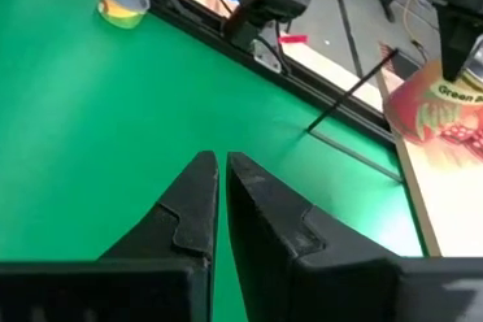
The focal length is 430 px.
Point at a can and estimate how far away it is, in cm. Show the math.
Pixel: (430, 103)
Edge pixels: (427, 63), (461, 119)
Size in pixels = sqrt((461 - 427)^2 + (119 - 63)^2) = 66 px
Physical size ≈ 6.5 cm
Depth = focal length * physical size / size in pixels = 430 * 6.5 / 66 = 42.3 cm
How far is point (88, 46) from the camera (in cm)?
52.3
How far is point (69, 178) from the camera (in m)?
0.391
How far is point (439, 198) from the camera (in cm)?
41.4
